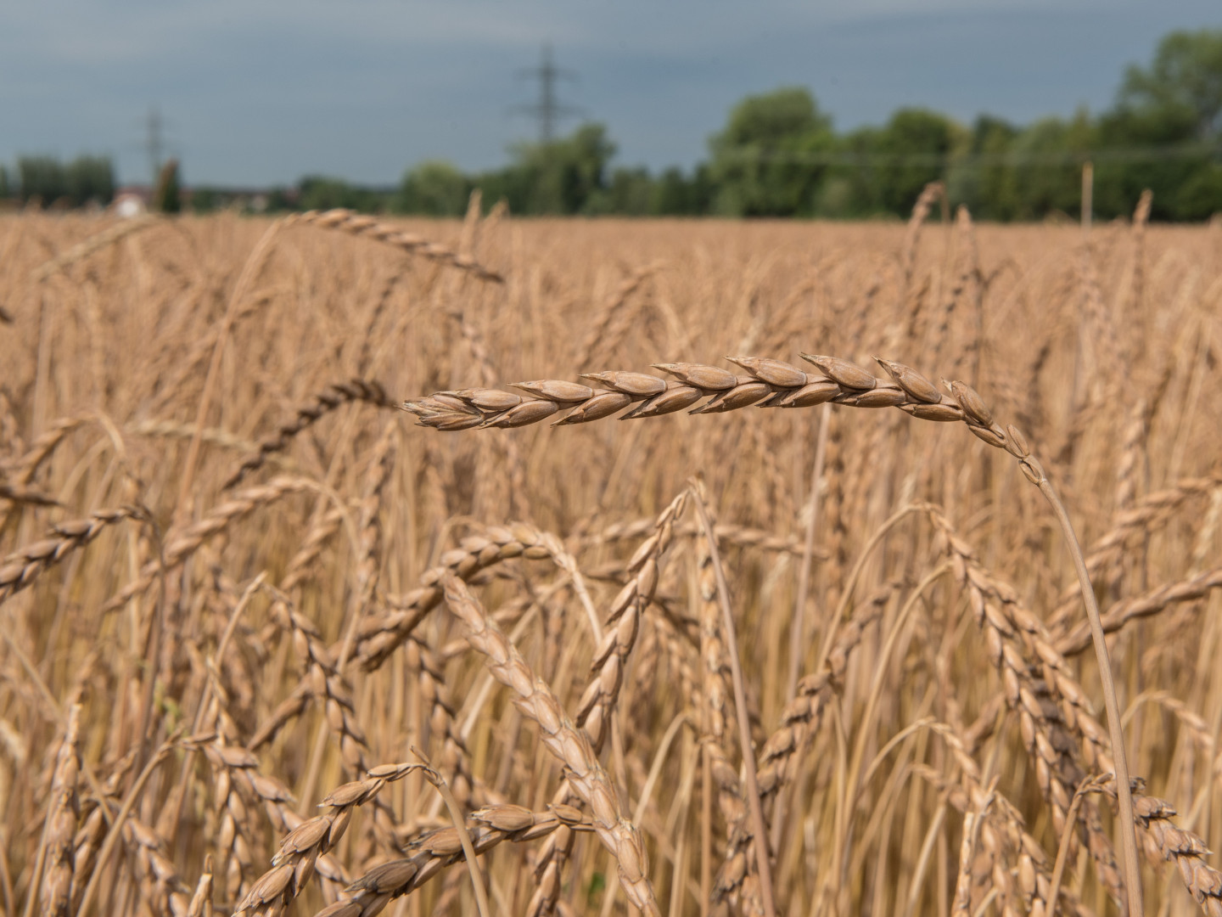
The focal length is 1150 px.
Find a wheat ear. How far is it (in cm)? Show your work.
Location: (391, 239)
Edge pixels: (286, 216), (504, 280)
Apparent size = sqrt((504 - 286)**2 + (280 - 216)**2) = 227 px
Actual size ~ 12.0 cm
Depth = focal length * actual size / apparent size = 1150 * 12.0 / 227 = 60.8 cm
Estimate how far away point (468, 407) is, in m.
0.55
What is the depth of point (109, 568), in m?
0.64
